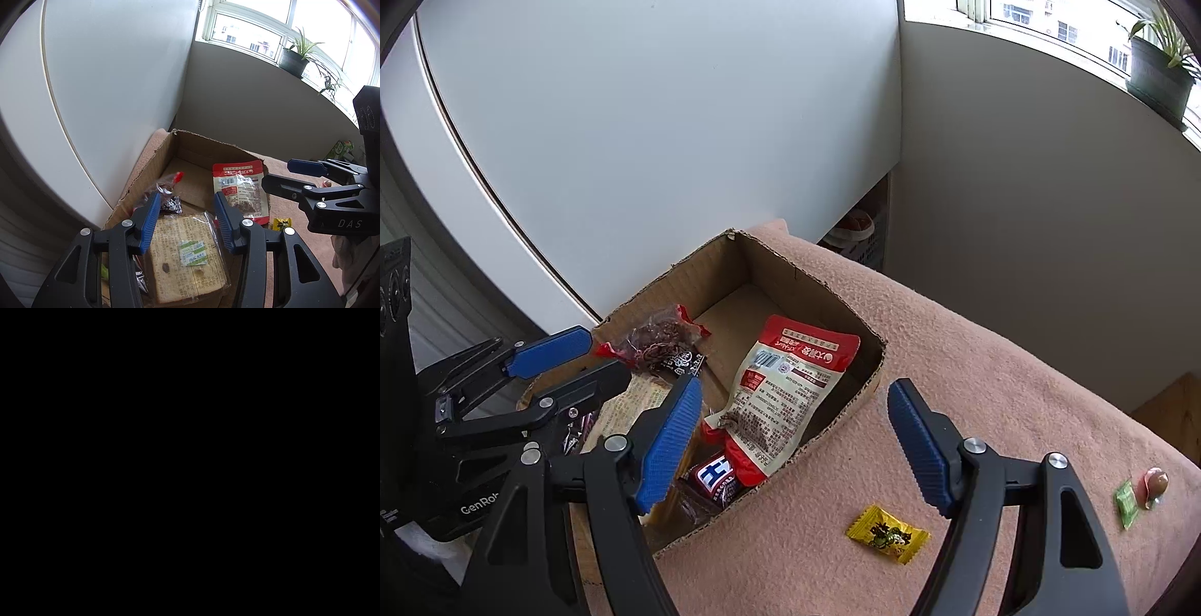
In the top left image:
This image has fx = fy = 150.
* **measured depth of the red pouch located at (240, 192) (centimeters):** 18
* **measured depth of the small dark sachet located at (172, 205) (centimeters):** 20
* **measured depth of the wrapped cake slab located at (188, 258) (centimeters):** 13
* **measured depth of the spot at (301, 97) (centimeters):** 52
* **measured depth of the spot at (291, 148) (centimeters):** 75
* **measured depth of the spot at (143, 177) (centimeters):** 18
